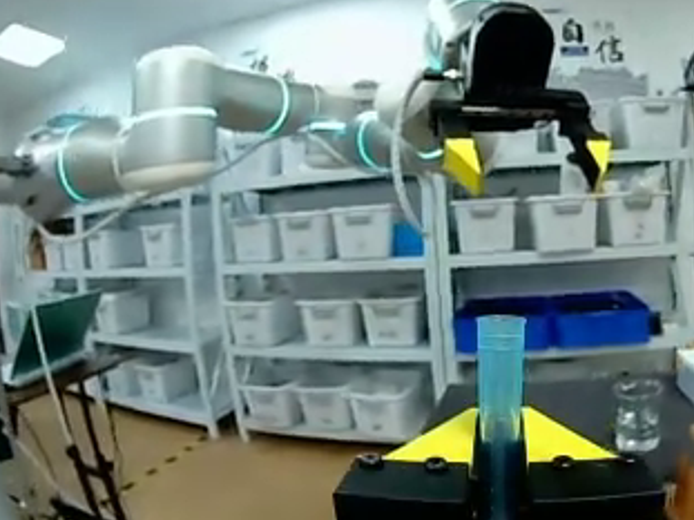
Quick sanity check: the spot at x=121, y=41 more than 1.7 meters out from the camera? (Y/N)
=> Y
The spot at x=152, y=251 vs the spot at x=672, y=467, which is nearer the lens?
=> spot at x=672, y=467
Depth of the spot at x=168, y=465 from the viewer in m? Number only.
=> 2.21
